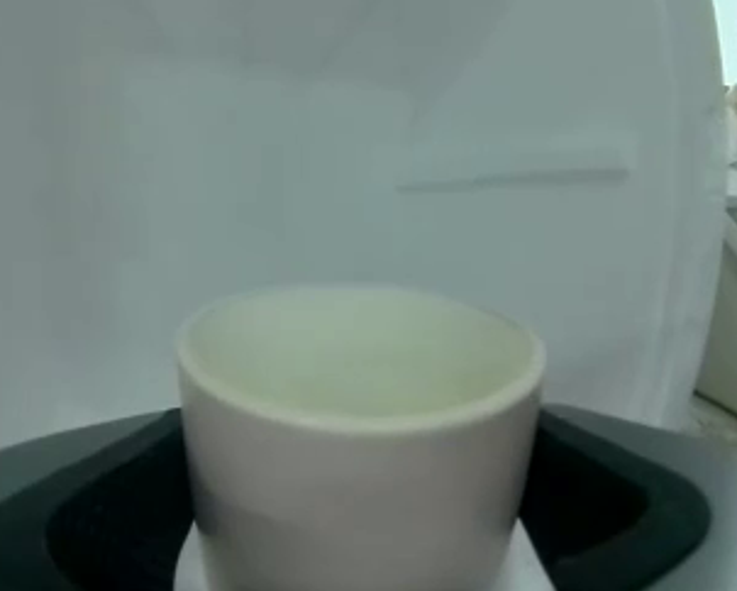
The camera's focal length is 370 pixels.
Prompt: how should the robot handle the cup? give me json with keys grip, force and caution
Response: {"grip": "hold it by the outer sides with both fingers", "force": "gentle but firm", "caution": "keep it upright and avoid knocking the rim"}

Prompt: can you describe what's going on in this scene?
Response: a plain, pale cup sits between the dark fingers of a gripper, with its open rim facing up. behind it is a large whitish surface with a faint horizontal ridge. a sliver of the room shows along the right edge.

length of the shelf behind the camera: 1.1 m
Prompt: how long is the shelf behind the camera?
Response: the shelf behind the camera is 1.1 m long.

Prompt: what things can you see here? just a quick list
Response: a pale cup, dark gripper fingers, a big white surface

Prompt: Please tell me the depth of the plain white cup at 359,450 as seen from the camera. [m] Return JSON.
Response: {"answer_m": 0.07}

Prompt: I'd like the distance from the camera to the spot at pixel 225,181. [m] Return JSON.
Response: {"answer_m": 0.19}

